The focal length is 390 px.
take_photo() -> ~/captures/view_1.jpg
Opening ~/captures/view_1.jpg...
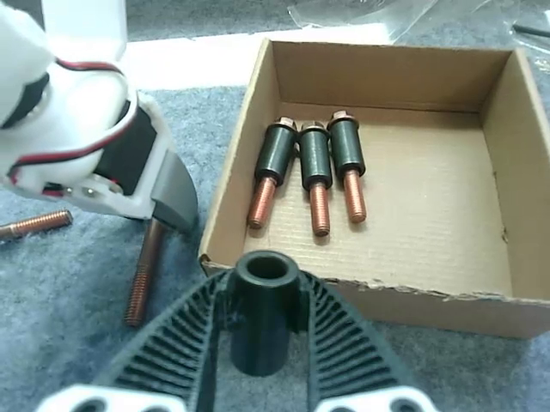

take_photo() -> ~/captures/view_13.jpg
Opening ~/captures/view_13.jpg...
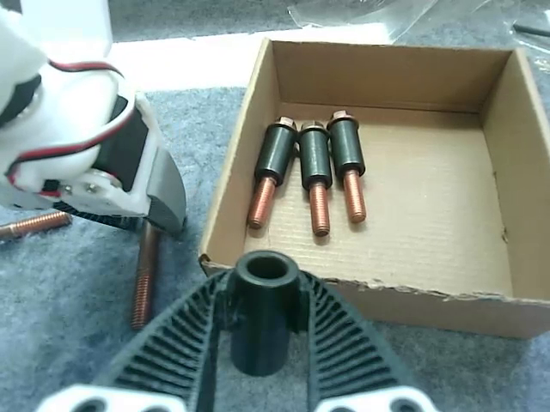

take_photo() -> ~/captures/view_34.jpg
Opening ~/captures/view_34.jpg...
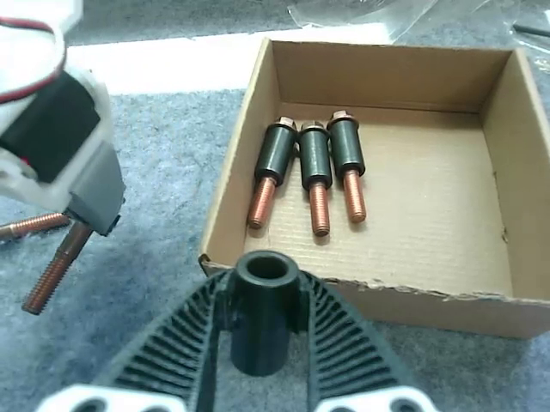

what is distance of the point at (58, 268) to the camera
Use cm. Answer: 17.4 centimeters
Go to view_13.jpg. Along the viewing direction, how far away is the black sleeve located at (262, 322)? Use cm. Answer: 10.7 centimeters
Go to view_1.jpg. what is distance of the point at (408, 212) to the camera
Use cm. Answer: 22.5 centimeters
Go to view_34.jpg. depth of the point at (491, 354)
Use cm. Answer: 18.0 centimeters
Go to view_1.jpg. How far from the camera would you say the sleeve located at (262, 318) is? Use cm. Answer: 11.2 centimeters
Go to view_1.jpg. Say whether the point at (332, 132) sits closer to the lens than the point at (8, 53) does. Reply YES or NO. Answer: NO
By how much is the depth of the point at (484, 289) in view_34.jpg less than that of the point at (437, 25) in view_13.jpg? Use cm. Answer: 12.9 centimeters
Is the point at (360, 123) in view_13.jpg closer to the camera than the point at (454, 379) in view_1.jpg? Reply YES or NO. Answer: NO
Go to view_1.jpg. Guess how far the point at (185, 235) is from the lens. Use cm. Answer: 22.5 centimeters
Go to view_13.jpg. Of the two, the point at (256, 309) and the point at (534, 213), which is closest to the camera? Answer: The point at (256, 309)
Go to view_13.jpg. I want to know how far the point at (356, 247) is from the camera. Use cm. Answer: 21.3 centimeters
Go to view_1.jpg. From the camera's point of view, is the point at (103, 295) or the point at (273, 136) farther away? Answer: The point at (273, 136)
